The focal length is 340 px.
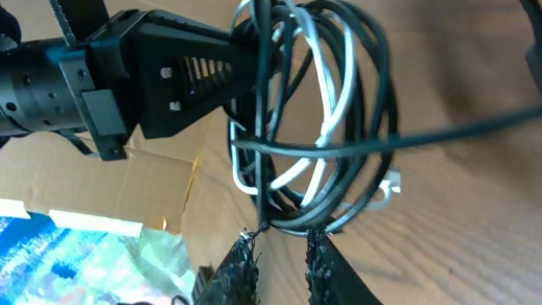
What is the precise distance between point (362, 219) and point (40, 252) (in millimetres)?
926

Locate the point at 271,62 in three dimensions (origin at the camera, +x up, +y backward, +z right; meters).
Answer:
(0.050, -0.187, 0.000)

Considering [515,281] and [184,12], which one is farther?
[184,12]

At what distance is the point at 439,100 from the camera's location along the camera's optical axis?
10.16 inches

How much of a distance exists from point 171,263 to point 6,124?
0.912 meters

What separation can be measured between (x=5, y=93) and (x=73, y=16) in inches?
2.50

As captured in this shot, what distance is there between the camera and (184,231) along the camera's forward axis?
0.935 m

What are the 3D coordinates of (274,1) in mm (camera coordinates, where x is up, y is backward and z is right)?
(81, -178, 2)

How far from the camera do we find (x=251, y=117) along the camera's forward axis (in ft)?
0.696

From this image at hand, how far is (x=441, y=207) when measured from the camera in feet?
0.772

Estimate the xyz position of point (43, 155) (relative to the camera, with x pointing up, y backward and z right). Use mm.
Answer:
(-6, -841, -571)

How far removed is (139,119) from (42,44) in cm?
7.0

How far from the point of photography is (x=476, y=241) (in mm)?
208

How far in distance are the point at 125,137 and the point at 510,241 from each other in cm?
22.3

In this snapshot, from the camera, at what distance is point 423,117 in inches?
10.56

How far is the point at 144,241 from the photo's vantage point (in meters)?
0.982

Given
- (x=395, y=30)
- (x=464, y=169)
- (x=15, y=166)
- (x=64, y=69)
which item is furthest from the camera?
(x=15, y=166)

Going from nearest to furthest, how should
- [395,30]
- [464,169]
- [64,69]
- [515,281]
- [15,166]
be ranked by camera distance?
[64,69] → [515,281] → [464,169] → [395,30] → [15,166]

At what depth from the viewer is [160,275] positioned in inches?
40.15

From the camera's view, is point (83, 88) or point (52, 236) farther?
point (52, 236)

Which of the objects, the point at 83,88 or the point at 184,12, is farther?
the point at 184,12

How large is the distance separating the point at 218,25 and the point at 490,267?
2.908 ft

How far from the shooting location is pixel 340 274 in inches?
2.83
